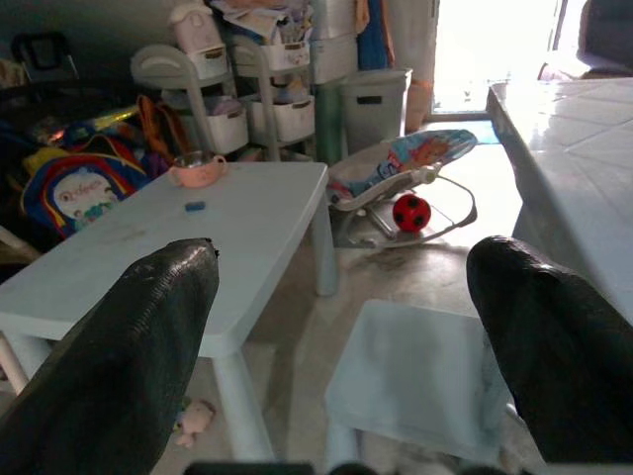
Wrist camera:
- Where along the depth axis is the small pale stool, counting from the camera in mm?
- about 670 millimeters
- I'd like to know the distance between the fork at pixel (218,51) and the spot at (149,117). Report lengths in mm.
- I don't see the fork anywhere in the frame.
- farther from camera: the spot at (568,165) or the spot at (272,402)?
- the spot at (272,402)
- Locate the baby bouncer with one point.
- (406,178)
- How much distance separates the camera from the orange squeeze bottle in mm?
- There isn't an orange squeeze bottle in this view.
